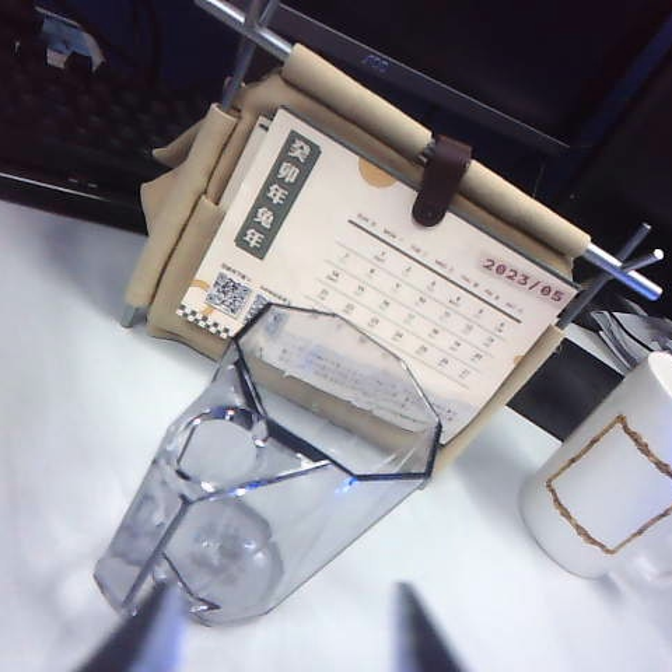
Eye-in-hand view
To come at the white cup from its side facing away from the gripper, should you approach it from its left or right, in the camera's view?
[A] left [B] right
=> [B]
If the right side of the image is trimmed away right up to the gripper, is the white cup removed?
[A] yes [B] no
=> [A]
